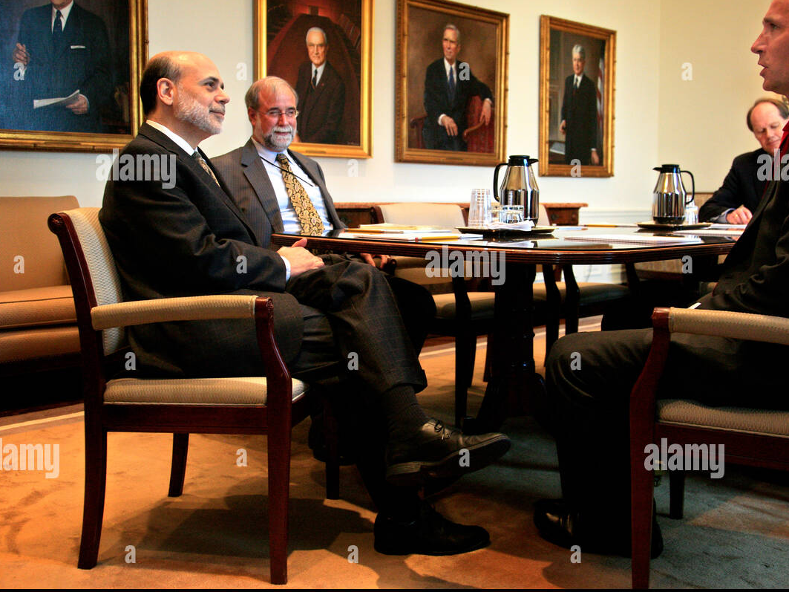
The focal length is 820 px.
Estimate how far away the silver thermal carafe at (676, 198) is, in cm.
350.0
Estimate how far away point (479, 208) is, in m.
3.066
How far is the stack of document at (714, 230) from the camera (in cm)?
346.9
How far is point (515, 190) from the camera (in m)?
2.902
